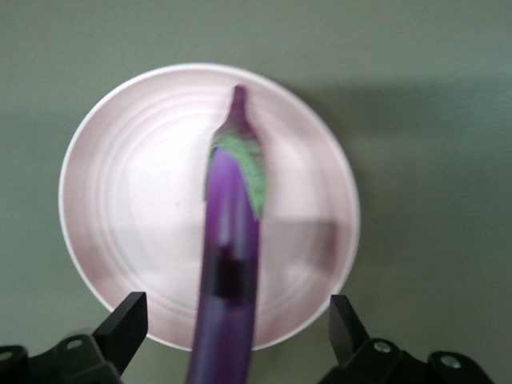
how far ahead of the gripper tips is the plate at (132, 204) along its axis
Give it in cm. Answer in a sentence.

The approach depth from the fingertips to the plate is about 6.5 cm.

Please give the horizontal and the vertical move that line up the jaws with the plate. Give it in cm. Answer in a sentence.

To aim the arm at the plate, jog it 8.1 cm to the left and 5.0 cm up.

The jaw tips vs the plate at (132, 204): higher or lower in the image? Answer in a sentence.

The jaw tips are lower in the image.

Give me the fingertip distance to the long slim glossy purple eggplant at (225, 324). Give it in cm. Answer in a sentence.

The gap between the jaw tips and the long slim glossy purple eggplant is about 2.5 cm.

